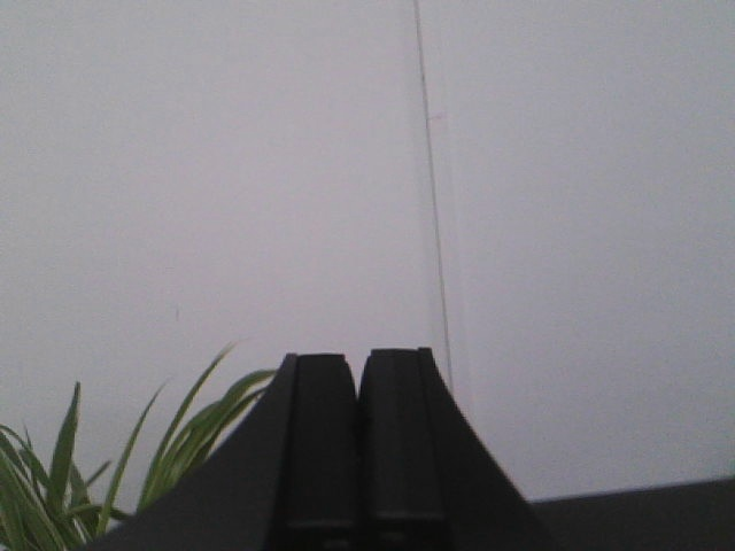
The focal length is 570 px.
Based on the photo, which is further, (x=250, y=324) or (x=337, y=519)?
(x=250, y=324)

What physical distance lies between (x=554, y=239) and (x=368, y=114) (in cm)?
30.8

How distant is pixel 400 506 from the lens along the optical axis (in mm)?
74

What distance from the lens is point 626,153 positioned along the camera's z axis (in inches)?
30.96

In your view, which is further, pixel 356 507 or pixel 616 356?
pixel 616 356

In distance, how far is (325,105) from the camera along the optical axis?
2.464 feet

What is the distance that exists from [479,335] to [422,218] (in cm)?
18.2

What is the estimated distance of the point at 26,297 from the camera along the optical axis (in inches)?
28.89

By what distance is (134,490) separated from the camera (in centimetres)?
76.2

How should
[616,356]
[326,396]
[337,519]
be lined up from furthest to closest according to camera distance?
[616,356]
[326,396]
[337,519]

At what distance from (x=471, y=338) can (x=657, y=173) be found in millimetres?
344

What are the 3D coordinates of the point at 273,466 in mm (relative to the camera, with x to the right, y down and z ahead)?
(-11, 29, 78)

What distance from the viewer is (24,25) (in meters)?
0.716

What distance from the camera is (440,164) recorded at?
0.767 m

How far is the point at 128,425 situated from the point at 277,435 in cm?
75.9

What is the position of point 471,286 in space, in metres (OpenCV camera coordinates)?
(0.160, 0.048, 0.781)

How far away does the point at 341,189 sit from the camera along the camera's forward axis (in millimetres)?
759

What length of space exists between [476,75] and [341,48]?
0.183m

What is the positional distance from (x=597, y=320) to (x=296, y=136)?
0.488m

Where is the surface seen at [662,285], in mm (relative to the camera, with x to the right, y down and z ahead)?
(431, 47, 803)

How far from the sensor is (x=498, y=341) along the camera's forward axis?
0.789 meters

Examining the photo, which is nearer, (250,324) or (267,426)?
(267,426)

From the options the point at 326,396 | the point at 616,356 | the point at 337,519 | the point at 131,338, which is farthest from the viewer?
the point at 616,356
